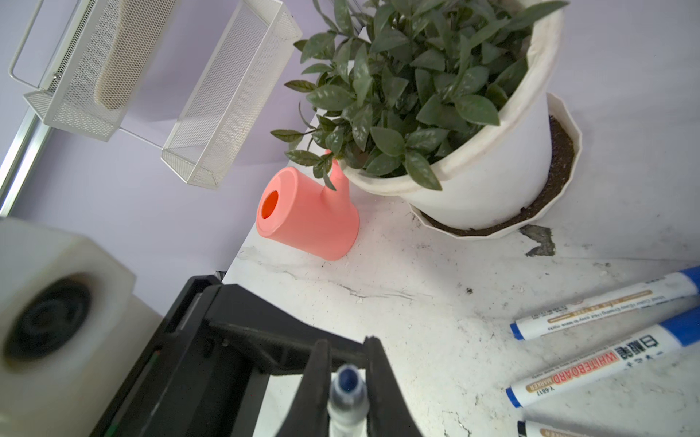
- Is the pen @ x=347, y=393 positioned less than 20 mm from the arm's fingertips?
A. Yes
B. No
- B
